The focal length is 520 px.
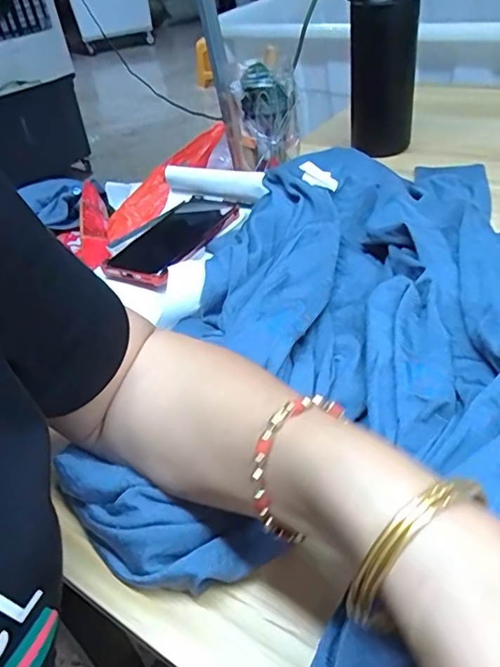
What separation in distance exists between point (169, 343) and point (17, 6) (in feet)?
8.35

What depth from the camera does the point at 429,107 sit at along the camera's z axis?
843mm

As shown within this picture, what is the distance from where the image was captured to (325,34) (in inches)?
41.71

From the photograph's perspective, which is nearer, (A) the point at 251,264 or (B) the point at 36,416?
(B) the point at 36,416

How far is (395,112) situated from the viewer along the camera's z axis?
67.8cm

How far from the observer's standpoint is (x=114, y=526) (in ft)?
0.93

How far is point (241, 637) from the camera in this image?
0.26 m

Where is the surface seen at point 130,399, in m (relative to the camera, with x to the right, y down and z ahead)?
(-0.066, 0.036, 0.286)

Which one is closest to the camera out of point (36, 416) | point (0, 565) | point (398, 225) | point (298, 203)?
point (0, 565)

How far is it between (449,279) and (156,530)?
0.27m

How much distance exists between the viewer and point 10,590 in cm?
21.0

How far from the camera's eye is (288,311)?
0.37 m

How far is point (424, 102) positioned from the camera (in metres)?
0.85

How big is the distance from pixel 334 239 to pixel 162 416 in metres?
0.26

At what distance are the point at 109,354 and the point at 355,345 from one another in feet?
0.54

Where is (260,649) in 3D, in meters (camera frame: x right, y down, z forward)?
(0.005, 0.155, 0.252)

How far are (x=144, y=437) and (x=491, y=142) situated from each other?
656 millimetres

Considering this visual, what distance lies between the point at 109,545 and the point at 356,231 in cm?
34.9

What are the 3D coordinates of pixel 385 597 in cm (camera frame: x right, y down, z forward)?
(4.1, 7.9, 15.5)

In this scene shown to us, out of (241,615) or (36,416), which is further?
(241,615)

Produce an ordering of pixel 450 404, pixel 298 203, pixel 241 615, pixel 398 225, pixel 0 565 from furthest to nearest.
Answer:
pixel 298 203 > pixel 398 225 > pixel 450 404 > pixel 241 615 > pixel 0 565

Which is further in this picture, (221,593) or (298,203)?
(298,203)

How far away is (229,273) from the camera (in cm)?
44.7
